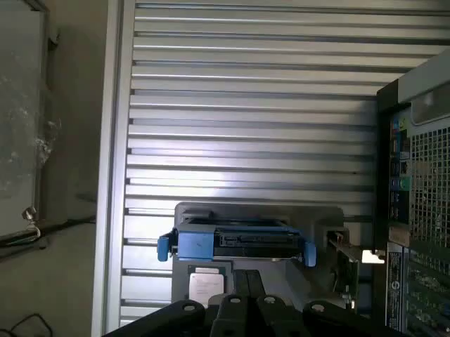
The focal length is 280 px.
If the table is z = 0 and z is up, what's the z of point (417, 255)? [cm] approx. 5.5 cm
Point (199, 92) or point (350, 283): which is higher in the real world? point (350, 283)
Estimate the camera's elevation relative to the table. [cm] approx. 36.1 cm
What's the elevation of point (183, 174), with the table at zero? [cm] approx. 0.0 cm
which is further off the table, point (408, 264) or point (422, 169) point (422, 169)
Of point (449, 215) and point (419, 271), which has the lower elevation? point (419, 271)
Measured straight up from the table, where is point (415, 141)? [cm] approx. 6.3 cm
